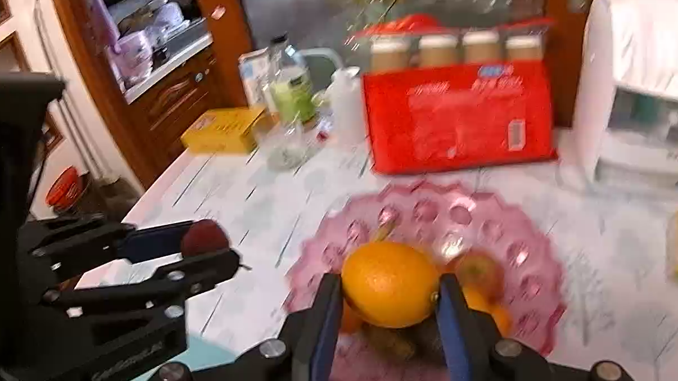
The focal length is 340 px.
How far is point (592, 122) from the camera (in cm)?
41.2
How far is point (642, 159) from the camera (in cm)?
36.8
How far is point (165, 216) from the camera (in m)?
0.532
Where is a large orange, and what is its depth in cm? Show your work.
Pixel: (388, 279)
Opposite edges: (341, 275), (433, 293)
Span in pixels = √((433 - 341)² + (293 - 275)²) = 94 px
Physical span ≈ 3.3 cm
Depth = focal length × physical span / span in pixels = 340 × 3.3 / 94 = 11.9 cm
